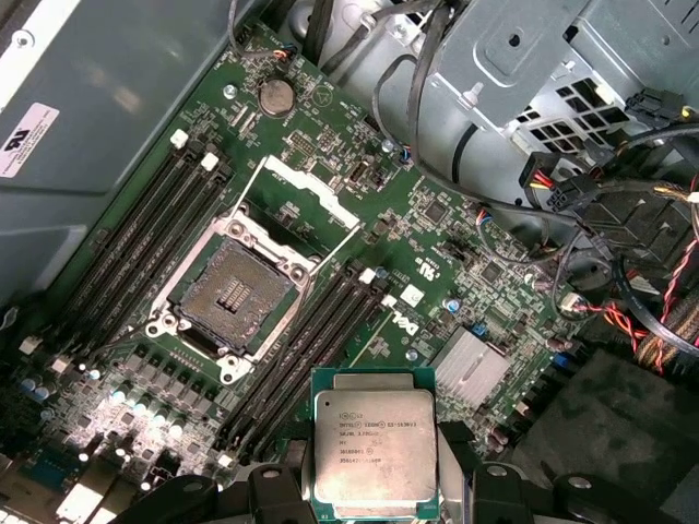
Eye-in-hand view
how much behind pixel (66, 215) is the board seen at (437, 251)
Answer in mm. Leave out the unit.
70

Is the cpu cover seen at (311, 186) more distant from the camera than 100 millimeters? Reply YES or NO.
YES.

What depth would a depth sensor at the camera report for pixel (623, 382), in mm? Leave out the unit.
259

Tell me the distance between the board seen at (437, 251) and the cpu cover seen at (311, 186). Answer in mm. Leave out the unit.
94

Where along the depth axis is pixel (304, 254), counting from the camera, in mm? Leave out the unit.
276

